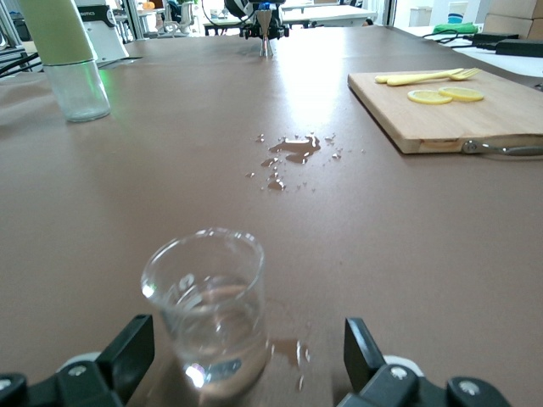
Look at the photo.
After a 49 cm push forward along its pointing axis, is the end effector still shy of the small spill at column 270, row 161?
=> no
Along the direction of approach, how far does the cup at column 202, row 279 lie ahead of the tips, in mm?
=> Still 45 mm.
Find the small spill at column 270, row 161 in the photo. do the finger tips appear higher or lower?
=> In the photo, the finger tips appear lower than the small spill at column 270, row 161.
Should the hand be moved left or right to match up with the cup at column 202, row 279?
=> Left for the cup at column 202, row 279.
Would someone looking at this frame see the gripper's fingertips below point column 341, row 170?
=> Yes.
